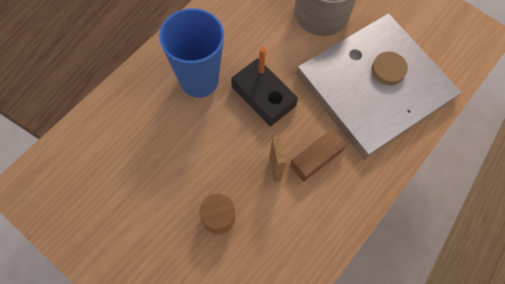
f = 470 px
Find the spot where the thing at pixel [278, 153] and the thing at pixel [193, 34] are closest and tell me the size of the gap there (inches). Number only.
4.7
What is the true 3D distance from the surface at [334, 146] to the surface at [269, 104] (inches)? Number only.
4.1
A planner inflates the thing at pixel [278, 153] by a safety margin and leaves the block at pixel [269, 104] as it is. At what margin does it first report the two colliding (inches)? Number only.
1.8
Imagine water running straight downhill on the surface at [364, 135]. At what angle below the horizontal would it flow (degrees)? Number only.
0
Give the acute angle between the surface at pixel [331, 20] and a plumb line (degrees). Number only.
0
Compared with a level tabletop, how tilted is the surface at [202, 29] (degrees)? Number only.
84
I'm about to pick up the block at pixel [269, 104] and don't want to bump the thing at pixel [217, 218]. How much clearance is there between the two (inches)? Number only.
5.0
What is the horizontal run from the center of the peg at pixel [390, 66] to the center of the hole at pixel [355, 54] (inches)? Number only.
2.0
